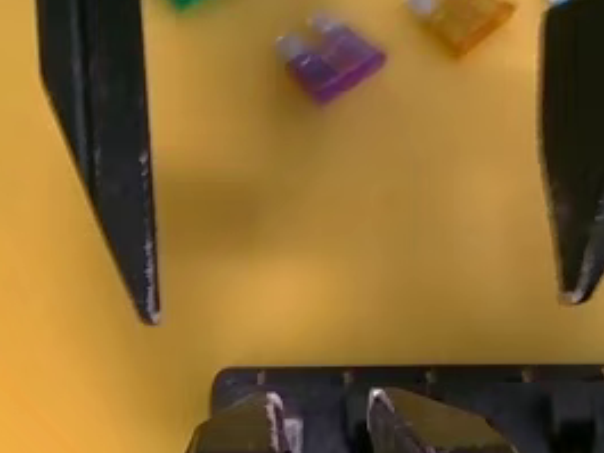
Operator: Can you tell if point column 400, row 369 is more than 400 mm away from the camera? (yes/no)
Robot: no
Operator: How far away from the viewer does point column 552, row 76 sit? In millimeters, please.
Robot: Roughly 162 mm from the viewpoint.
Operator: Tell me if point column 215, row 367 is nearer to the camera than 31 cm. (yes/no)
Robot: yes
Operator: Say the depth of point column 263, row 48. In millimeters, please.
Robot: Maybe 203 mm.
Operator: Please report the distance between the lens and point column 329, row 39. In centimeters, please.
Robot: It's 20.3 cm away.
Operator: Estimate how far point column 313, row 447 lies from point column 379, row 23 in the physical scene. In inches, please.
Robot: My estimate is 4.3 in.
